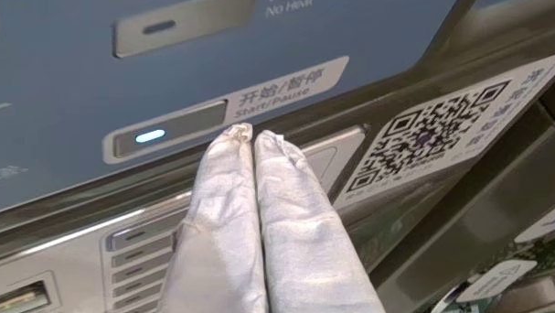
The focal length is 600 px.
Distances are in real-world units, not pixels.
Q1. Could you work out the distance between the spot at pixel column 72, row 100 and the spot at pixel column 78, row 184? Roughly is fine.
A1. The spot at pixel column 72, row 100 and the spot at pixel column 78, row 184 are 3 cm apart.

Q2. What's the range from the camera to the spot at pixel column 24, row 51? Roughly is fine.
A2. In this image, the depth of the spot at pixel column 24, row 51 is roughly 10 cm.

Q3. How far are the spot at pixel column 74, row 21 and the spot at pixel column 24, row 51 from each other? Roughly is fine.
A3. Taking depth into account, the spot at pixel column 74, row 21 and the spot at pixel column 24, row 51 are 1 cm apart.

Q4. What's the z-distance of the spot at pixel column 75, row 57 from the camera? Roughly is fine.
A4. The image puts the spot at pixel column 75, row 57 at a depth of 10 cm.

